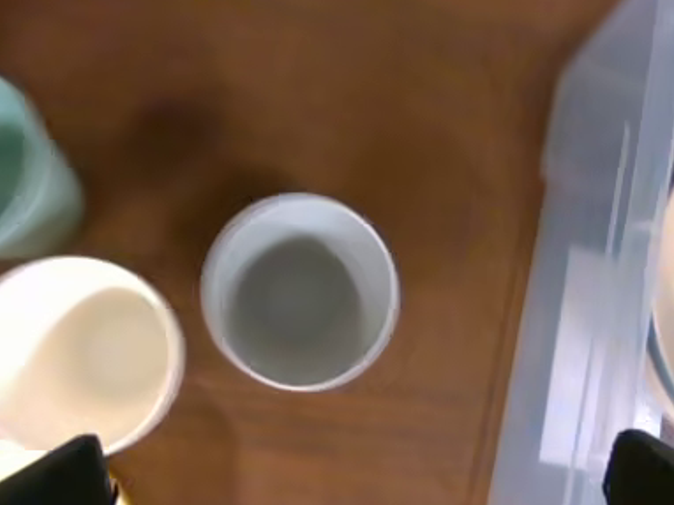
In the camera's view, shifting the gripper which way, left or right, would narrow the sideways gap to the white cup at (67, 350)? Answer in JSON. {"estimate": "left"}
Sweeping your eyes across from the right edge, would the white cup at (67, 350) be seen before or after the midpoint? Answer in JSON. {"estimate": "after"}
